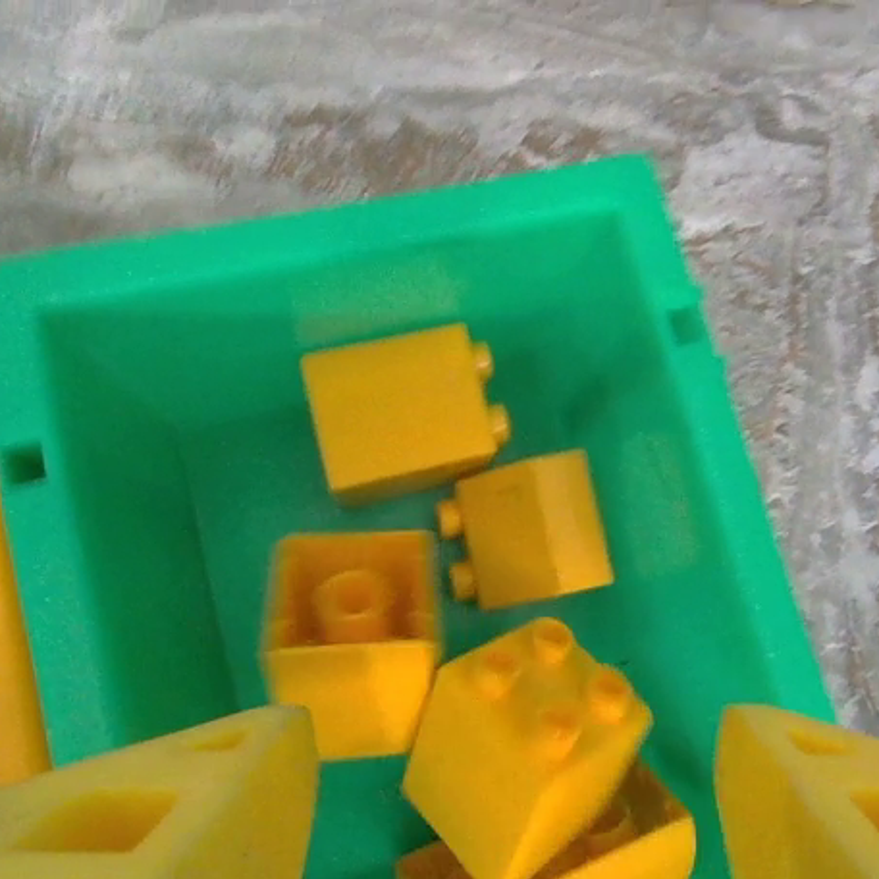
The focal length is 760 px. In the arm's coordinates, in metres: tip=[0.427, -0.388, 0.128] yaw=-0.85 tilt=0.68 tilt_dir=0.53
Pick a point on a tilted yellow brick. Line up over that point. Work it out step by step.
Tilted yellow brick: at (525, 752)
Spot straight below the gripper: (473, 708)
Offset right in the image ≈ 0.010 m
Offset up in the image ≈ -0.007 m
Image right, in the arm's axes = (cos(yaw), sin(yaw)) = (cos(-0.85), sin(-0.85)) = (0.660, -0.751)
Image up, in the arm's axes = (-sin(yaw), cos(yaw)) = (0.751, 0.660)
Move = offset right × image right + offset up × image up = 0.010 × (0.660, -0.751) + (-0.007) × (0.751, 0.660) = (0.001, -0.012) m
New position = tip + move = (0.427, -0.388) + (0.001, -0.012) = (0.428, -0.400) m
Length of the move = √(0.001² + (-0.012)²) = 0.012 m
Lined up to begin with (within 0.02 m)? 0.012 < 0.02, so yes
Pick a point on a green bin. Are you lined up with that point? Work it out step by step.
Green bin: at (91, 328)
Spot straight below the gripper: (473, 708)
Offset right in the image ≈ -0.069 m
Offset up in the image ≈ 0.066 m
Image right, in the arm's axes = (cos(yaw), sin(yaw)) = (cos(-0.85), sin(-0.85)) = (0.660, -0.751)
Image up, in the arm's axes = (-sin(yaw), cos(yaw)) = (0.751, 0.660)
Move = offset right × image right + offset up × image up = -0.069 × (0.660, -0.751) + 0.066 × (0.751, 0.660) = (0.004, 0.095) m
New position = tip + move = (0.427, -0.388) + (0.004, 0.095) = (0.431, -0.293) m
Length of the move = √(0.004² + 0.095²) = 0.095 m
Lined up (within 0.02 m)? 0.095 ≥ 0.02, so no
